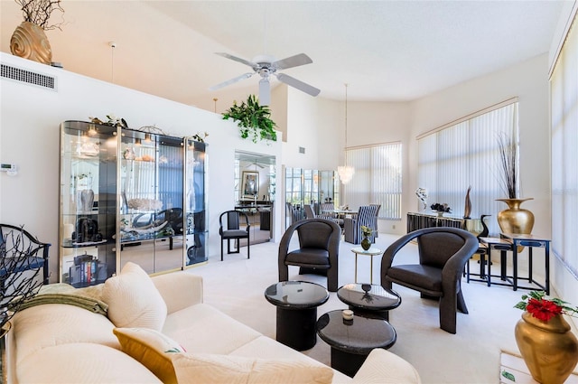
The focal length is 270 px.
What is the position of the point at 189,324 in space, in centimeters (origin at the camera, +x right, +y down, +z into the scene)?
(-66, 88, 180)

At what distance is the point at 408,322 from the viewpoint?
274cm

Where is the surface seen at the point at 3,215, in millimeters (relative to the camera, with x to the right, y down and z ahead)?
(-3501, 288, 3311)

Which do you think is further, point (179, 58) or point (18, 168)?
point (179, 58)

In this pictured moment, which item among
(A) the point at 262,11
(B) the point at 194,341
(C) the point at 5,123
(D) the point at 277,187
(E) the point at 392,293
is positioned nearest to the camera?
(B) the point at 194,341

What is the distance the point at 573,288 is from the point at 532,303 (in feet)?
5.97

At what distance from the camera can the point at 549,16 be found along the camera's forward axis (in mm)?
3865

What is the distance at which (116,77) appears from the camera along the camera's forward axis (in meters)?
6.68

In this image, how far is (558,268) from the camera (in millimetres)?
3559

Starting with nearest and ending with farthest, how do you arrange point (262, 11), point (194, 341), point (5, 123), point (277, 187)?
point (194, 341), point (5, 123), point (262, 11), point (277, 187)

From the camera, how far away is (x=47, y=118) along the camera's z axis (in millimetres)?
3590

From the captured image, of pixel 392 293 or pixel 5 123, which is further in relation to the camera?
pixel 5 123

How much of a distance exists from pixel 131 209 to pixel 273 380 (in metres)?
4.07

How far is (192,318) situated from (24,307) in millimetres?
910

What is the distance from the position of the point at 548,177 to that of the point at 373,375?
17.3 ft

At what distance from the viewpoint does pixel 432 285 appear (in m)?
2.66

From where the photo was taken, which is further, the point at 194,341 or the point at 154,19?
the point at 154,19

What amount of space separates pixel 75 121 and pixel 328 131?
7221 mm

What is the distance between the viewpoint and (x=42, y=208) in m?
3.56

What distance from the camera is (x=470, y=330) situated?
259 centimetres

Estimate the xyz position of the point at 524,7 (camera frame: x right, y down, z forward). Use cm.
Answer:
(324, -254, 372)

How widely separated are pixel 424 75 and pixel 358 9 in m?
2.95

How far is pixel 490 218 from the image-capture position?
5.43 m
